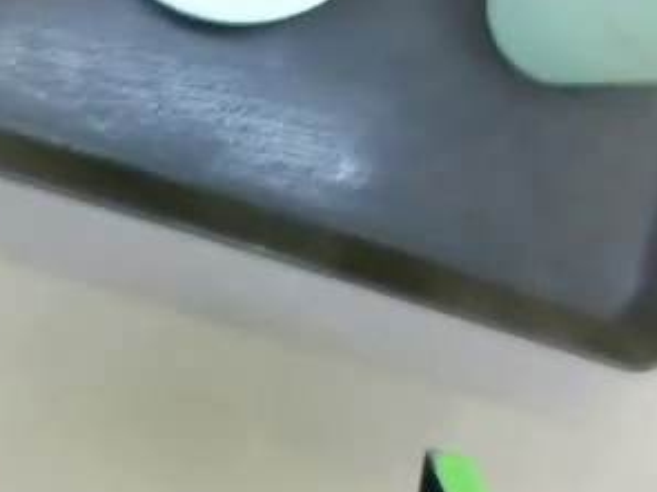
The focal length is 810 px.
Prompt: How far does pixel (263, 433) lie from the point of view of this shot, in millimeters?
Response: 356 millimeters.

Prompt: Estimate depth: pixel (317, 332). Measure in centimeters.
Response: 35.6 centimeters.

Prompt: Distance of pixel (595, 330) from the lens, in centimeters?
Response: 37.0 centimeters.

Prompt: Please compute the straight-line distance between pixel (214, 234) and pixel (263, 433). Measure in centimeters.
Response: 9.8 centimeters.

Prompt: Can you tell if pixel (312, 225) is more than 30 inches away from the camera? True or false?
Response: False.

